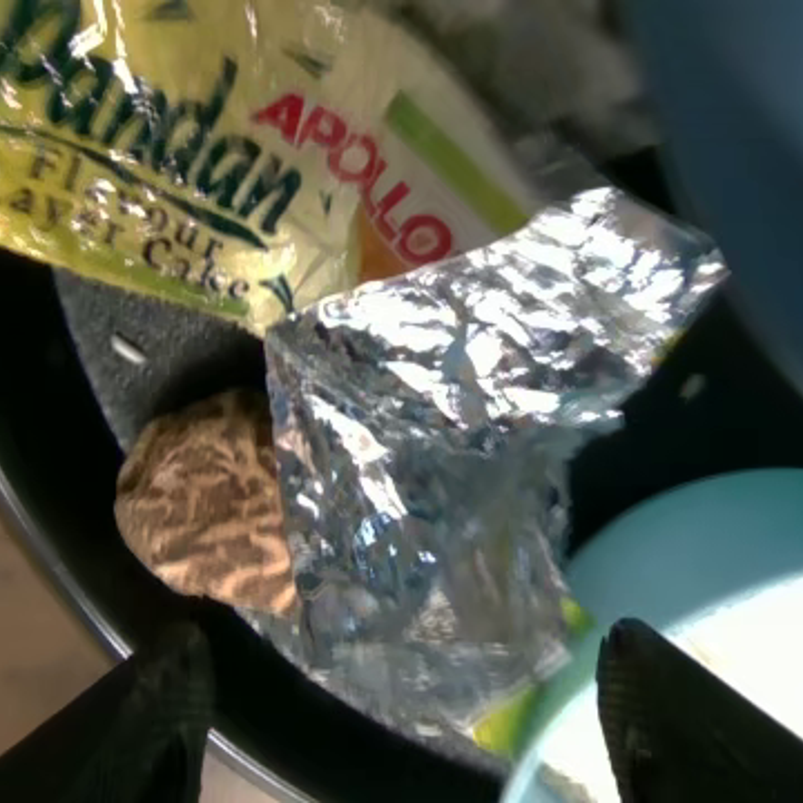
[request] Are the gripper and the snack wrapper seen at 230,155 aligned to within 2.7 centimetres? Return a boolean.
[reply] False
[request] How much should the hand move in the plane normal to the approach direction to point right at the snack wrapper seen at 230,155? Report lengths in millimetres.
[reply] It's 22 millimetres to the left and 60 millimetres up.
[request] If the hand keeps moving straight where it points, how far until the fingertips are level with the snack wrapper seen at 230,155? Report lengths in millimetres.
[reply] The snack wrapper seen at 230,155: 28 millimetres.
